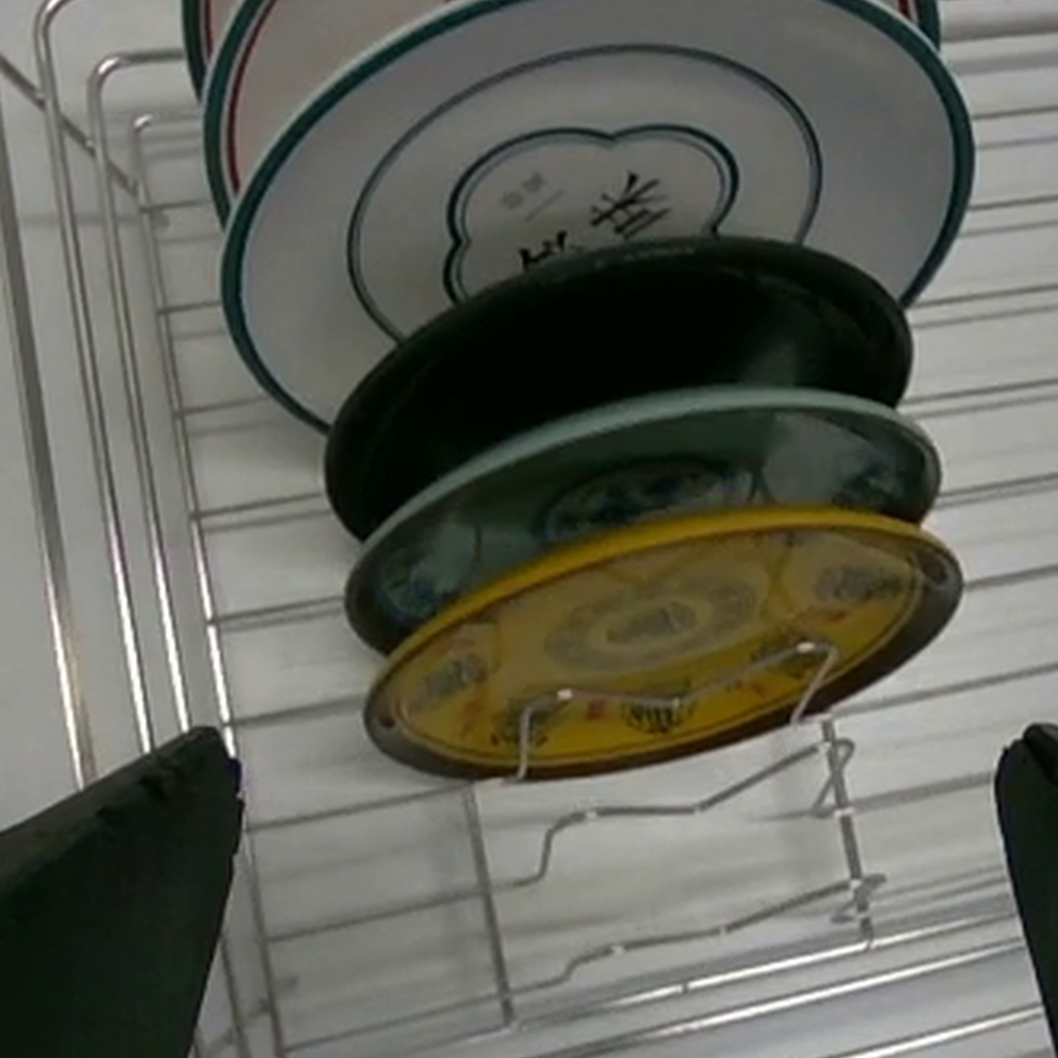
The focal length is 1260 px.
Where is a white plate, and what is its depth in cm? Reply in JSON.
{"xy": [626, 100], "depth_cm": 27.0}
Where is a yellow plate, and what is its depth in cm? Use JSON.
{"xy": [661, 642], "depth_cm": 31.9}
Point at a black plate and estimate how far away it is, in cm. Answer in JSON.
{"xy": [654, 317], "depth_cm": 26.3}
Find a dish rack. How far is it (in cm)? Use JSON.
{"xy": [498, 995], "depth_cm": 37.0}
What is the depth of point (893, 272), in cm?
33.0
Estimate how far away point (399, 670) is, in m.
0.278
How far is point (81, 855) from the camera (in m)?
0.105
